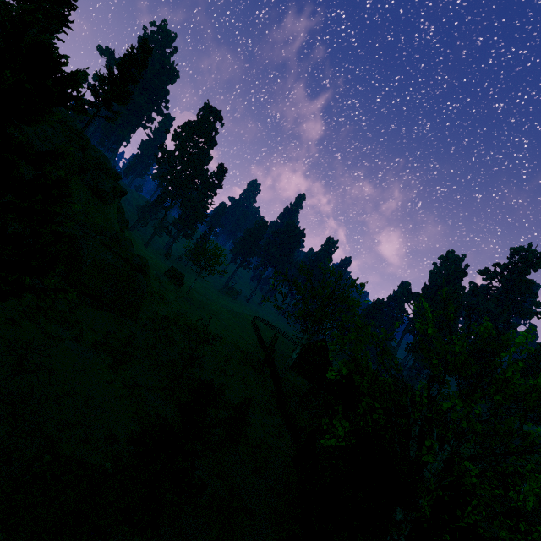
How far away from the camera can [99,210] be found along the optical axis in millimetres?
33906

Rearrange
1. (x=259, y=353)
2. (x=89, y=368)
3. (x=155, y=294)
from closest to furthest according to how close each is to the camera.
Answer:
(x=89, y=368) < (x=155, y=294) < (x=259, y=353)

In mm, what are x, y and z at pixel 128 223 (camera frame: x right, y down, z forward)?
(-25193, -8298, 47844)

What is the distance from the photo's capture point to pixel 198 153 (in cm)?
7156

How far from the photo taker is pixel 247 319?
62562 millimetres

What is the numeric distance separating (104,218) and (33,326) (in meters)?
23.3

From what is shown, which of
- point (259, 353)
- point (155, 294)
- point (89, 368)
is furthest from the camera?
point (259, 353)

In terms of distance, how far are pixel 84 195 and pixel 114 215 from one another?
6.88 metres

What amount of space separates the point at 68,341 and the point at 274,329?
192 feet

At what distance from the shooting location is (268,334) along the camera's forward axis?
221 feet

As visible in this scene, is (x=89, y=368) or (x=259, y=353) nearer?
(x=89, y=368)

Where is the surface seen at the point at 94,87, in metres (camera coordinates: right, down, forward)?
(-22.68, -23.55, 34.81)

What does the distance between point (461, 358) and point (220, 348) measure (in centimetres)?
2814

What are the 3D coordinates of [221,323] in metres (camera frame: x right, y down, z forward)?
(-8.28, 8.85, 45.31)

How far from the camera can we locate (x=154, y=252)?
72.6 meters

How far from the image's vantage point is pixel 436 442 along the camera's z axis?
424 inches

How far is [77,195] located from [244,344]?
28.9 metres

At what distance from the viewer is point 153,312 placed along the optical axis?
99.7 ft

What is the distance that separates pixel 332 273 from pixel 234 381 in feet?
58.4

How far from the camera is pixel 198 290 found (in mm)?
65438

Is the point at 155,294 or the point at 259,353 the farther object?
the point at 259,353

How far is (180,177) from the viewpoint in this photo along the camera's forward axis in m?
65.2
